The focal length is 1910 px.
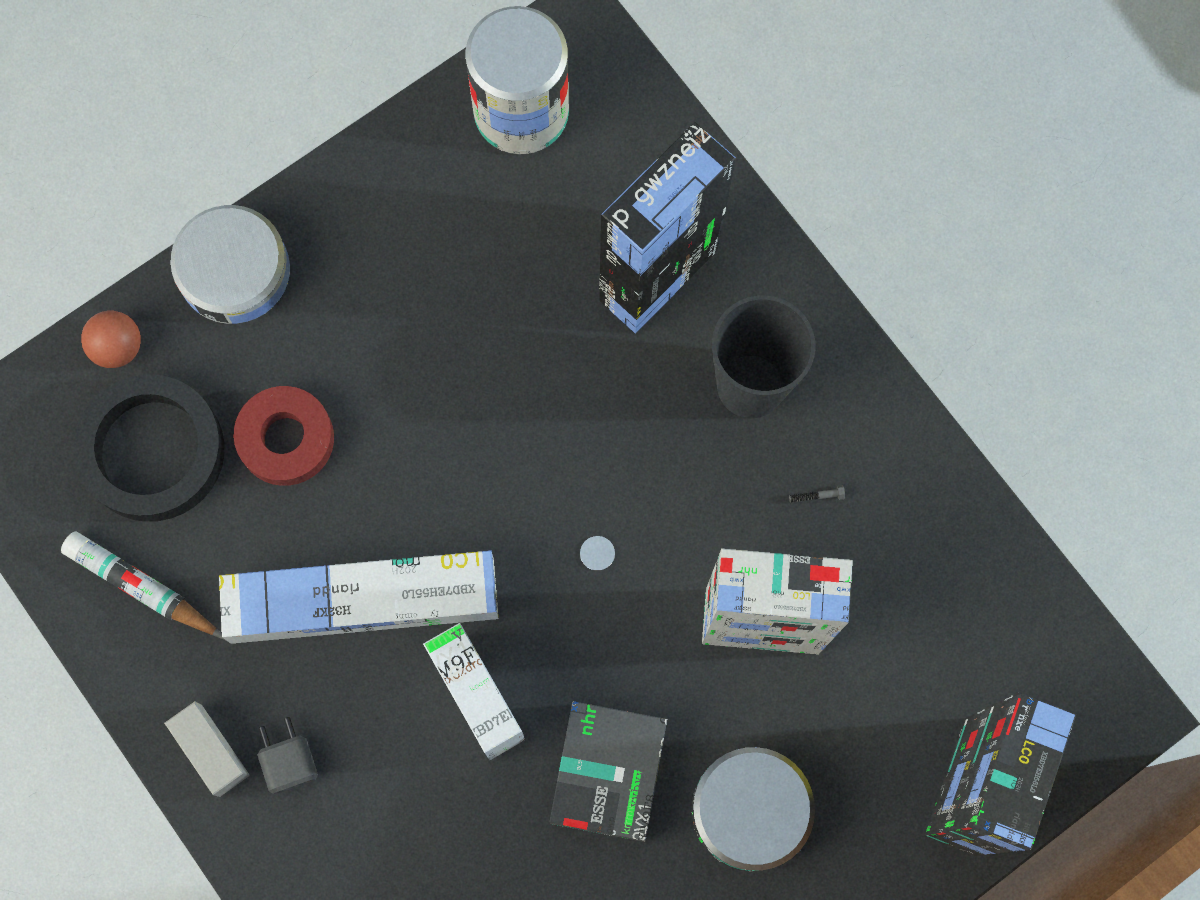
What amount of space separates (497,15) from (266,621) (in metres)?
0.47

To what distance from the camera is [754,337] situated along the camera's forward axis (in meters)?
1.41

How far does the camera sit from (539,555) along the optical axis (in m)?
1.41

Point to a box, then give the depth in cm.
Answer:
[1001,776], 119.7 cm

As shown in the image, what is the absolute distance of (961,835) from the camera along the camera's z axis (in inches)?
49.82

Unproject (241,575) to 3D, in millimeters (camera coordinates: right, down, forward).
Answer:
(-256, 90, 1365)

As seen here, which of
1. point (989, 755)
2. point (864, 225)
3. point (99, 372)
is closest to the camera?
point (989, 755)

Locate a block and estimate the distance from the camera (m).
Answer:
[207,749], 1.346 m

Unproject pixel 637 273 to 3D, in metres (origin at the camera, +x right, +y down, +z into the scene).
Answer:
(0.026, -0.121, 1.314)

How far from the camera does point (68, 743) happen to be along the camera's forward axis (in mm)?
2261

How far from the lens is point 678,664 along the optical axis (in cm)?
139.0

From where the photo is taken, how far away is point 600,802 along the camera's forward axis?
1340 millimetres

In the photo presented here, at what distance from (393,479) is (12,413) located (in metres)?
0.29

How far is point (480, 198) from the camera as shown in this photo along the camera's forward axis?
1471 mm

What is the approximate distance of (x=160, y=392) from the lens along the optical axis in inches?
55.49

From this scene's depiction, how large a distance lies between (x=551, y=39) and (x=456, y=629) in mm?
431

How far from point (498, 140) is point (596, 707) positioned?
0.44 meters

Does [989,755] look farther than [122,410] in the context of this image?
No

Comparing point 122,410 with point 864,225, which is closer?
point 122,410
